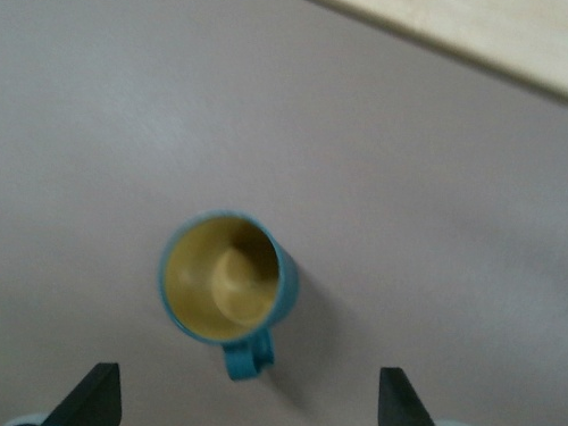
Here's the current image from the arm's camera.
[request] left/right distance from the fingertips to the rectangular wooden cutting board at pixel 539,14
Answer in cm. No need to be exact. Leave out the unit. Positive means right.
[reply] 22
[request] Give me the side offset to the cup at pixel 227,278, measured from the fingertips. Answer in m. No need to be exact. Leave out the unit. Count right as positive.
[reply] -0.03
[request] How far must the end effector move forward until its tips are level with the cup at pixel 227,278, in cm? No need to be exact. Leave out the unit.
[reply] 21
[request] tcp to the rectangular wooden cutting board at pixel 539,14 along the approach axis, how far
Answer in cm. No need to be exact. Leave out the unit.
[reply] 21
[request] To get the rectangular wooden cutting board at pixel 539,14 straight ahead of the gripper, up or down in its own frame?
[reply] up
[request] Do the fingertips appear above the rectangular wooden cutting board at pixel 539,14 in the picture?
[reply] no
